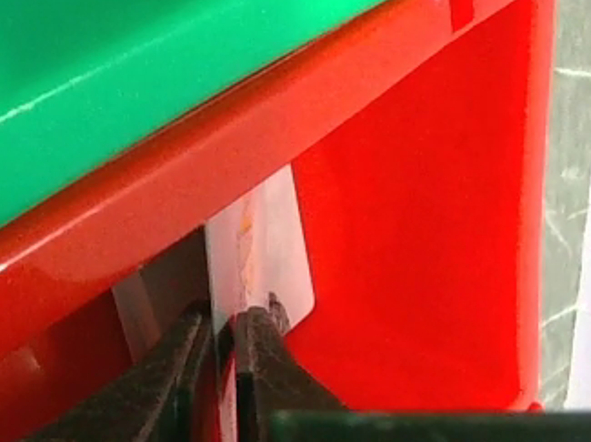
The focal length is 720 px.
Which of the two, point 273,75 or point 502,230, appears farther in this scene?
point 502,230

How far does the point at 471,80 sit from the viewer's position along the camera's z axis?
5.55 inches

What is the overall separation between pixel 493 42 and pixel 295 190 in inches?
2.91

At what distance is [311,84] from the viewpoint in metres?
0.085

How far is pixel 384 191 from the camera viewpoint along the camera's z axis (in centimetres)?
17.3

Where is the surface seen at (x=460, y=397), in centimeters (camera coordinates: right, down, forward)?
(4.1, 4.4, 18.2)

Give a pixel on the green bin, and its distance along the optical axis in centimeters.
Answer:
(113, 35), 6.8 centimeters

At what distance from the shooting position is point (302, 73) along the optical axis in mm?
84

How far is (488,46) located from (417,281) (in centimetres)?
6.6

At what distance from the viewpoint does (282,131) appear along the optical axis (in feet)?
0.272

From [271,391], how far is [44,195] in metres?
0.044

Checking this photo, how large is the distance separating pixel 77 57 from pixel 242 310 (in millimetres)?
87

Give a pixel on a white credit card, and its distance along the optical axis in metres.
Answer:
(268, 244), 0.187 metres

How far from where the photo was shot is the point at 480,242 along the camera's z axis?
0.162 meters

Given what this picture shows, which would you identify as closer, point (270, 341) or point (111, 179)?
point (111, 179)

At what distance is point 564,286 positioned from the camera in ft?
1.448

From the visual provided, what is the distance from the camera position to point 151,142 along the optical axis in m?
0.071

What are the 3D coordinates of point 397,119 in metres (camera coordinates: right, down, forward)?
(0.022, -0.022, 0.158)

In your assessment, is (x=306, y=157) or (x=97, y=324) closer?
(x=97, y=324)
